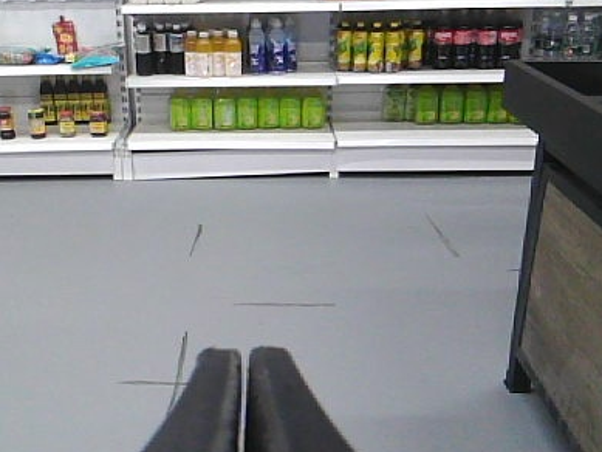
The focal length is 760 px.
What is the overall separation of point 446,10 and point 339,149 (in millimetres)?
812

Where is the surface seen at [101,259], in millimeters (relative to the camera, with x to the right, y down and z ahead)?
(-660, 111, 2483)

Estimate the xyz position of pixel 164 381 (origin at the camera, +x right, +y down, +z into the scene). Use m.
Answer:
(-0.329, 0.375, 1.825)

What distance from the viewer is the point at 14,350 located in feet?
6.365

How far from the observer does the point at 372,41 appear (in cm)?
322.4

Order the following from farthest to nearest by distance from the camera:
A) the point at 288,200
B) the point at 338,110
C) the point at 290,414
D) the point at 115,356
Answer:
the point at 338,110, the point at 288,200, the point at 115,356, the point at 290,414

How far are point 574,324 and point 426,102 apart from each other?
2110 mm

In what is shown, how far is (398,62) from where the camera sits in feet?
10.734

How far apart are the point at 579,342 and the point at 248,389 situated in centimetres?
143.6

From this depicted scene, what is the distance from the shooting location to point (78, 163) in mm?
3218

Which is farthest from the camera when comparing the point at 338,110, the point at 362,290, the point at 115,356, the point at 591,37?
the point at 338,110

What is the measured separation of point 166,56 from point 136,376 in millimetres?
1799

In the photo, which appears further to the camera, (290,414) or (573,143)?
(573,143)

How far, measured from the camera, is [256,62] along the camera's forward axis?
3.246 metres

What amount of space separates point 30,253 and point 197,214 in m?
0.644

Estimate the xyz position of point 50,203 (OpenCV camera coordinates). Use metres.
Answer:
(-0.998, -0.088, 2.979)

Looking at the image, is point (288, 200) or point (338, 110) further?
point (338, 110)

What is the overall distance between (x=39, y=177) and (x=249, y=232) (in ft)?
3.744

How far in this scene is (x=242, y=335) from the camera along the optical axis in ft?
6.706

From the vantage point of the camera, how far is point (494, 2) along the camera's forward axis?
10.430ft

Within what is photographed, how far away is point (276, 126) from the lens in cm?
342.9

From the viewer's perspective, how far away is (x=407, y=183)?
3.241 meters

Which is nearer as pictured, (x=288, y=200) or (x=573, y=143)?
(x=573, y=143)
